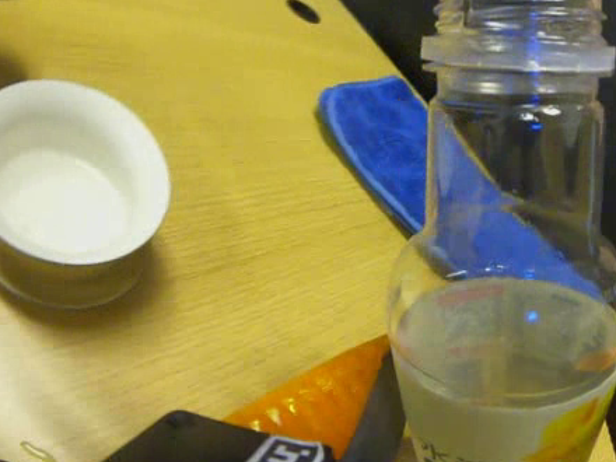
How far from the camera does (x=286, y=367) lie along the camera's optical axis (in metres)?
0.212

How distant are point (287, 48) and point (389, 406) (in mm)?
416

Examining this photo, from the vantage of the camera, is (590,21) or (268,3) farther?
(268,3)

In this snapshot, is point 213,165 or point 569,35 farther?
point 213,165

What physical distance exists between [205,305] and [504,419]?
15.5 centimetres

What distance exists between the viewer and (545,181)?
7.8 centimetres

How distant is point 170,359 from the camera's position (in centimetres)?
18.6

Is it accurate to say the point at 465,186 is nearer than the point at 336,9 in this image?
Yes

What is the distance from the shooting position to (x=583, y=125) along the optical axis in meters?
0.072

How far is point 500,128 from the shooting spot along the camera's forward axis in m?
0.077

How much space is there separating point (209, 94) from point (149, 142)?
159mm

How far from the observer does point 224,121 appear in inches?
12.55

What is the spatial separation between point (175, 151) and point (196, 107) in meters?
0.056

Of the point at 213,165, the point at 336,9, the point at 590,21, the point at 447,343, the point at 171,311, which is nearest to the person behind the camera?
the point at 590,21

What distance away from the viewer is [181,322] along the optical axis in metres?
0.202

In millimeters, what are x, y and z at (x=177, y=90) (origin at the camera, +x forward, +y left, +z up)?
(307, 103, 104)

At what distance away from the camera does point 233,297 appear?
227 mm

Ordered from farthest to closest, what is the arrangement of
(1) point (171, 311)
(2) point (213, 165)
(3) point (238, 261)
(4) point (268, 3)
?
(4) point (268, 3), (2) point (213, 165), (3) point (238, 261), (1) point (171, 311)

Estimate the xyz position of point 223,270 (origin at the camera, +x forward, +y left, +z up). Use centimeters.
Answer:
(23.6, 4.6, -2.4)

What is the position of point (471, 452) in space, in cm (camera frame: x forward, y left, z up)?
(10.2, -3.4, -6.8)

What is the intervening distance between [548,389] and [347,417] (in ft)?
0.165

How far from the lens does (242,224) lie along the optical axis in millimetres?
265

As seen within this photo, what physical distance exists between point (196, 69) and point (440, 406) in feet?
1.060
